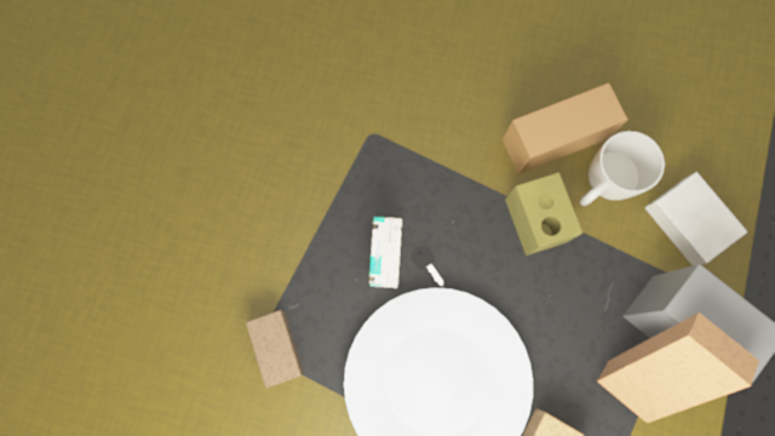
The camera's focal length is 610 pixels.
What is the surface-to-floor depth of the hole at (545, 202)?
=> About 5 mm.
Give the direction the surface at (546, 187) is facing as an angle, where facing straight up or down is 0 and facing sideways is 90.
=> About 0 degrees.
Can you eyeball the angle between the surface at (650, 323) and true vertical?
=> About 0 degrees.
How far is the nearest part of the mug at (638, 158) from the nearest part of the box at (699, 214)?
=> About 19 mm.
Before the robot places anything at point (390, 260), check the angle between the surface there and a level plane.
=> About 0 degrees.
